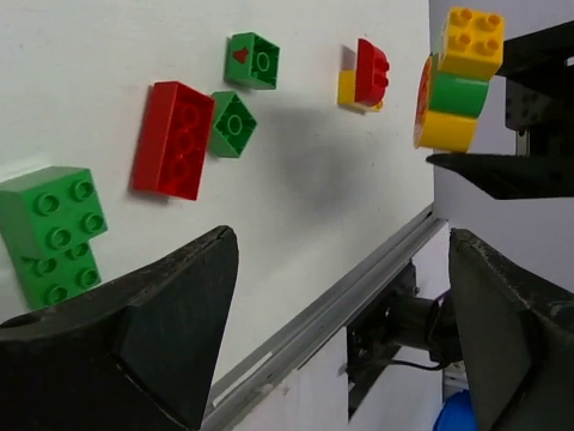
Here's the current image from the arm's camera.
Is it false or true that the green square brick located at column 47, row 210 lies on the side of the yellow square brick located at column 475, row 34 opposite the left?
false
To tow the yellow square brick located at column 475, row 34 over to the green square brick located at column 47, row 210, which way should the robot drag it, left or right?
left
